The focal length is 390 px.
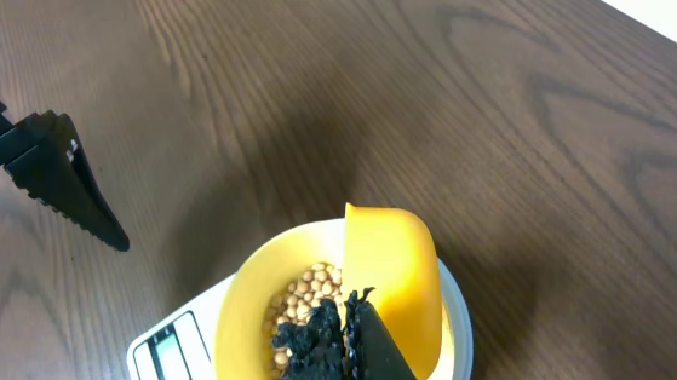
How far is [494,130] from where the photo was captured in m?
0.311

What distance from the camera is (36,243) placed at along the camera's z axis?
1.160ft

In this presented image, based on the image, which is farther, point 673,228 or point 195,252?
point 195,252

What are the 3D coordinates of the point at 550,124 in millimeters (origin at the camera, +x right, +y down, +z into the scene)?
(162, -50, 303)

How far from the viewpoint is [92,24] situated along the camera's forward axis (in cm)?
48.5

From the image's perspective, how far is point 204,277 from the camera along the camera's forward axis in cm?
30.5

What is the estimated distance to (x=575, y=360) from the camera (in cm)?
23.4

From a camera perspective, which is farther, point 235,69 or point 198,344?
point 235,69

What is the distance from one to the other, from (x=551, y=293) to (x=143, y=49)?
46.6 cm

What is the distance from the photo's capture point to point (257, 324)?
22.2 centimetres

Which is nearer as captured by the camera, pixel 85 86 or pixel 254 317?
pixel 254 317

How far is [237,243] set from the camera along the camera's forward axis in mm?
313

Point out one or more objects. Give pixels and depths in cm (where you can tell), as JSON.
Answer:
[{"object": "bowl", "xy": [237, 314], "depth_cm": 21.1}, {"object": "yellow scoop", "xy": [397, 278]}]

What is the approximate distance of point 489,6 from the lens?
367mm

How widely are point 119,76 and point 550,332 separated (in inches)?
18.54

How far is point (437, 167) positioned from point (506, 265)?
88 mm

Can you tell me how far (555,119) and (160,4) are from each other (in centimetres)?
45.3

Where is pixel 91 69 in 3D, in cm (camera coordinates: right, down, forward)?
(-28.5, -13.9, 44.7)
